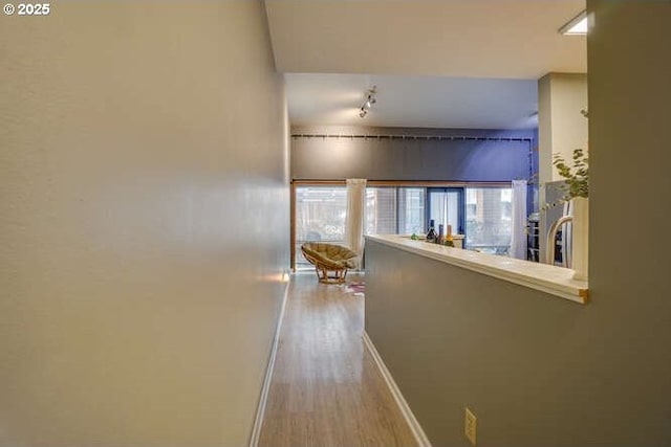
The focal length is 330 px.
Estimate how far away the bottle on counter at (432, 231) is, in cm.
375.4
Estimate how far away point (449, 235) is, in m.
3.29
